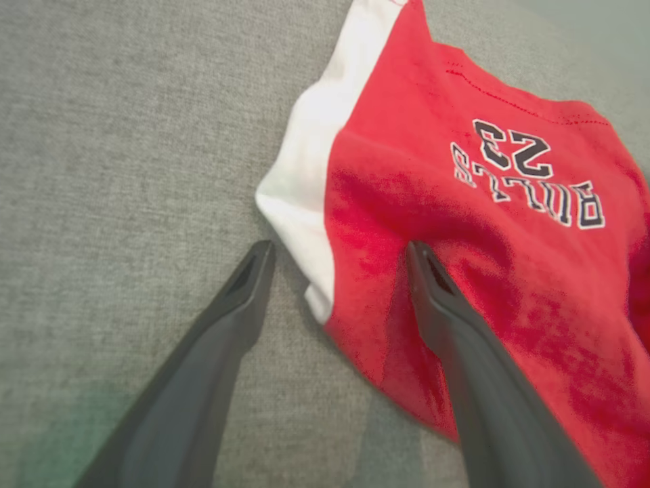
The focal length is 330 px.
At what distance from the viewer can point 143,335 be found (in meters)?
0.077

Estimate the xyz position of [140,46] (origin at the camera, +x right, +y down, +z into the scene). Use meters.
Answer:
(-0.058, -0.063, 0.103)

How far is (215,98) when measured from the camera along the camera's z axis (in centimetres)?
10.6

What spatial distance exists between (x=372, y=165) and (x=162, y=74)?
7.2cm

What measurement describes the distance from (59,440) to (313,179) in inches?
3.39

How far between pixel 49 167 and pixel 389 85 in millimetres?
115

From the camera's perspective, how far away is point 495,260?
0.107 meters

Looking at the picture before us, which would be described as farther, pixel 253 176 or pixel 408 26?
pixel 408 26

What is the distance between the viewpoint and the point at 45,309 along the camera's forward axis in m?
0.072

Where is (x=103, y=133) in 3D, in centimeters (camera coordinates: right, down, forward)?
(-6.0, -3.0, 8.9)

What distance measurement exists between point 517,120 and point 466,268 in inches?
3.89

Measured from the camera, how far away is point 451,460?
0.095 meters

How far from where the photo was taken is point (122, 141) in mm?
90

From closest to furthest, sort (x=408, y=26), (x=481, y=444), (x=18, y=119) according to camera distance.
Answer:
1. (x=481, y=444)
2. (x=18, y=119)
3. (x=408, y=26)

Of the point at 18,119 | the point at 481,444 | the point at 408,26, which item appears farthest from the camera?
the point at 408,26

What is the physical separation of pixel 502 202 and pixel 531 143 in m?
0.052

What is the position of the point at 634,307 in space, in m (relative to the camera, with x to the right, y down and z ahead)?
(0.142, 0.029, 0.145)

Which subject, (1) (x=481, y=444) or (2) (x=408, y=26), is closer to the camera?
(1) (x=481, y=444)

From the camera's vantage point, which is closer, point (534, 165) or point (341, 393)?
point (341, 393)

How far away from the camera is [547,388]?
0.108 meters

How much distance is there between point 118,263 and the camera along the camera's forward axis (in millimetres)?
80

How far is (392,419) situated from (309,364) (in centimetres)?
2.8

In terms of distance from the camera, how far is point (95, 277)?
3.06 inches
